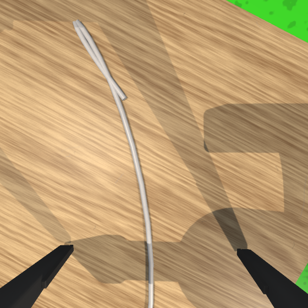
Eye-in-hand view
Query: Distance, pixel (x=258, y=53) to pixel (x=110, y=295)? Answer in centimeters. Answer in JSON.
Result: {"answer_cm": 18.2}
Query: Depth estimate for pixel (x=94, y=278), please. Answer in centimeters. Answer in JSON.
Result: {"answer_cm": 13.5}
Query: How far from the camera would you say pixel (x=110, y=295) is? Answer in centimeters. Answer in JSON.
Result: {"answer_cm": 13.6}
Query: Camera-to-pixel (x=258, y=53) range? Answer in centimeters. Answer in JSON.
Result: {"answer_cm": 12.4}
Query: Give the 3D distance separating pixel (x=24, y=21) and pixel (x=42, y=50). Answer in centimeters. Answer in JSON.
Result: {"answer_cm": 2.1}
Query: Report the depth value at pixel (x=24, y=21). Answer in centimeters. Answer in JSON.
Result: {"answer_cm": 12.7}
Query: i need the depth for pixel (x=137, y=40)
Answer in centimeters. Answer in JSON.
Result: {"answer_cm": 12.6}
